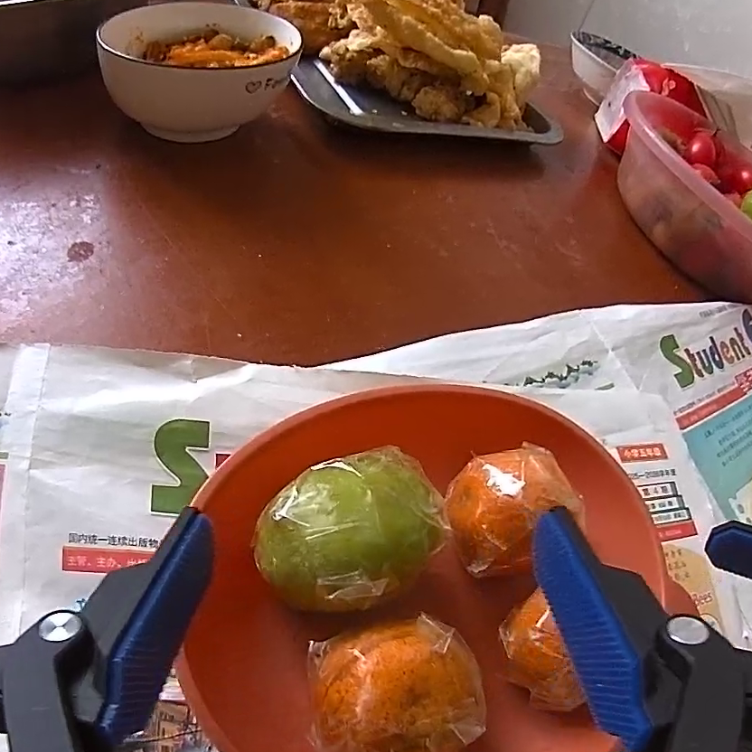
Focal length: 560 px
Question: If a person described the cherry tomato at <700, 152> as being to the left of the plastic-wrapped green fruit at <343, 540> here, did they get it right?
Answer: no

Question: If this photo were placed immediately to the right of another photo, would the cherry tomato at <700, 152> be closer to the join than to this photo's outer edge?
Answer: no

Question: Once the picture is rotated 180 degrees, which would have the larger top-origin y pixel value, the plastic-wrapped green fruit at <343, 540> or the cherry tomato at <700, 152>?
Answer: the cherry tomato

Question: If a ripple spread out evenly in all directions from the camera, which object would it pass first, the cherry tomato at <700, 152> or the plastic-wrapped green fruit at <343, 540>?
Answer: the plastic-wrapped green fruit

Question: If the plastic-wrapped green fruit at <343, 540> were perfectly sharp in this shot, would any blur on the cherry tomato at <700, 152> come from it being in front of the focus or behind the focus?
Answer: behind the focus

